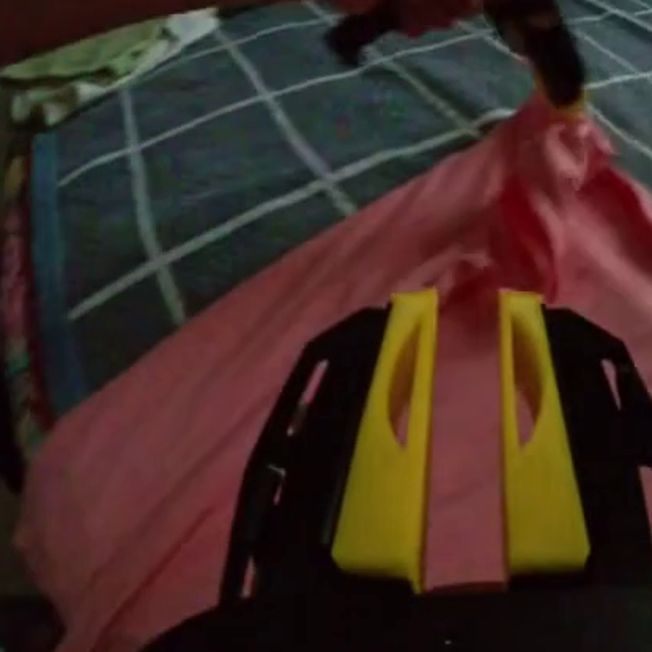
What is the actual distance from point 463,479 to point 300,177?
0.294m

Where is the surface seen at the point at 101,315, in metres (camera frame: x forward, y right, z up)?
(0.360, -0.188, 0.006)

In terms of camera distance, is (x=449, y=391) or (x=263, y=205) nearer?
(x=449, y=391)

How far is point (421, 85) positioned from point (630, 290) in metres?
0.334

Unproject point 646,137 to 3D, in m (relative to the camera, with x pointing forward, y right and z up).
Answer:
(0.368, 0.339, 0.214)

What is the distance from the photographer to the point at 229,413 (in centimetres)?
29.3

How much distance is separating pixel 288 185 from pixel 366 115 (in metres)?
0.124

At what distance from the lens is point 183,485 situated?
276mm

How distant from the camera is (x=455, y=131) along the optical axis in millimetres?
404

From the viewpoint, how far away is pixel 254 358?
308 mm

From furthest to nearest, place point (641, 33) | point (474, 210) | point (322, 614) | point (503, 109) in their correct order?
1. point (641, 33)
2. point (503, 109)
3. point (474, 210)
4. point (322, 614)

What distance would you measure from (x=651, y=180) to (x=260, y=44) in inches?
21.47

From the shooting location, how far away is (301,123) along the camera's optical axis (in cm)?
44.7

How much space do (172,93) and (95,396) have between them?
1.295 feet

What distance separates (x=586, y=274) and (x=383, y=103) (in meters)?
0.292

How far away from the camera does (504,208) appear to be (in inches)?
12.52

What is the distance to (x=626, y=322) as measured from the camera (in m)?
0.269

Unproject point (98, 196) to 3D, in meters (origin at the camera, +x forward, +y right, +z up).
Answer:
(0.438, -0.244, 0.125)

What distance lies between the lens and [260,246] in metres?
0.365

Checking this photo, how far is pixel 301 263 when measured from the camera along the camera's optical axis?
342 millimetres

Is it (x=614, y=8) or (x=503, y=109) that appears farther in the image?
(x=614, y=8)

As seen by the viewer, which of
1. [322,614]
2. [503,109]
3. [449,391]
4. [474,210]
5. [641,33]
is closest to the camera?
[322,614]

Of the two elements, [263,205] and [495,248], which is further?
[263,205]
